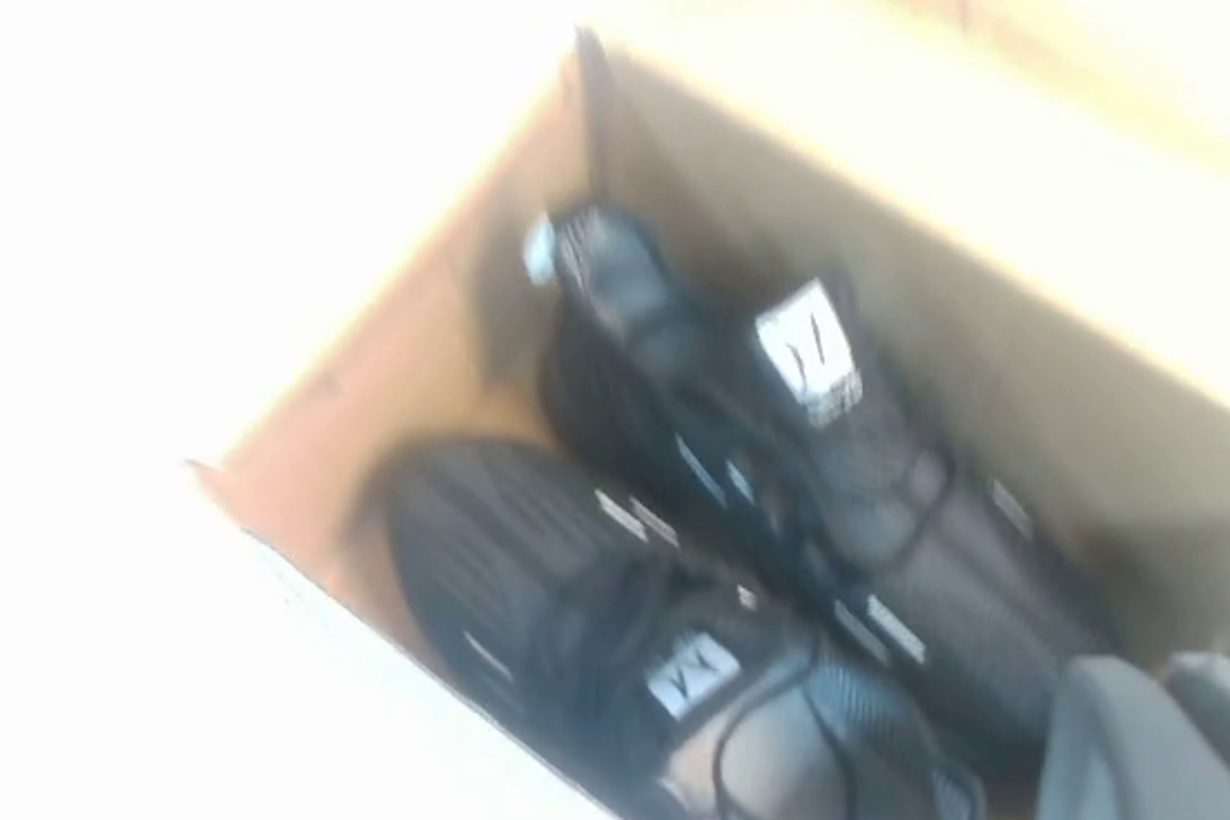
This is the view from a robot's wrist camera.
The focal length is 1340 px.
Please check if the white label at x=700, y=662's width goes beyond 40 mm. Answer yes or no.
No.
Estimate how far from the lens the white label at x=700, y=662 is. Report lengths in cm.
41.8 cm.
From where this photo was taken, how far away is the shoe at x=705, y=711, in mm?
410 mm.
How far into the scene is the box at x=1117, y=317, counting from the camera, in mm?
434 mm.
